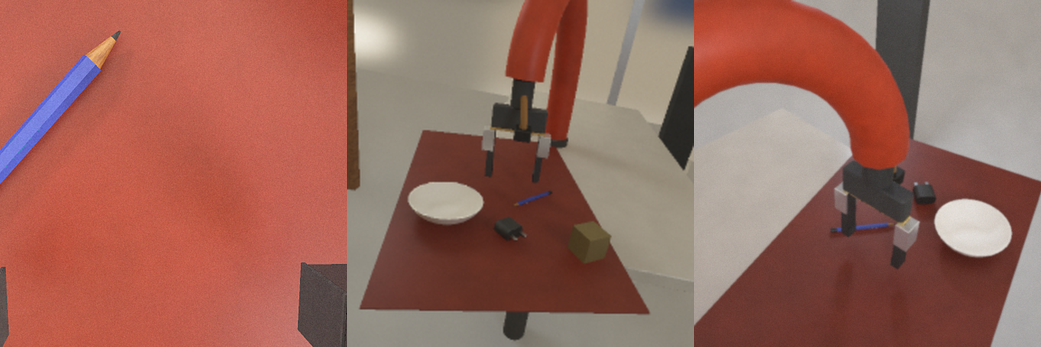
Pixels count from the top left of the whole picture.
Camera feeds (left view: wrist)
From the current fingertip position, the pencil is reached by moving 50 mm left, 39 mm up and 20 mm forward.
